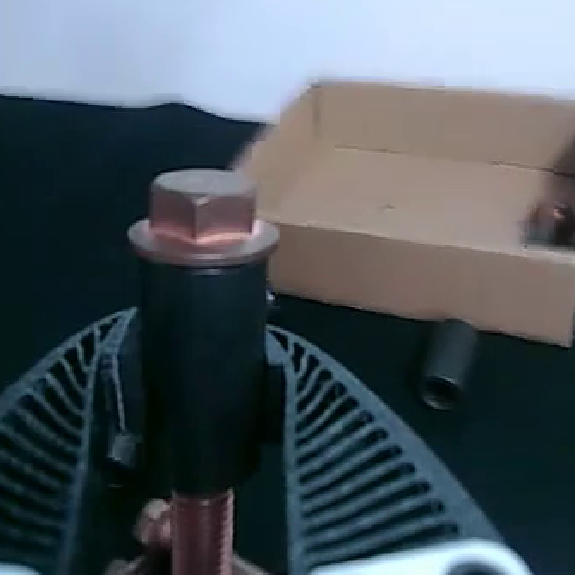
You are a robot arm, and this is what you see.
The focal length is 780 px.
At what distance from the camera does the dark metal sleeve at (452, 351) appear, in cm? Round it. 23
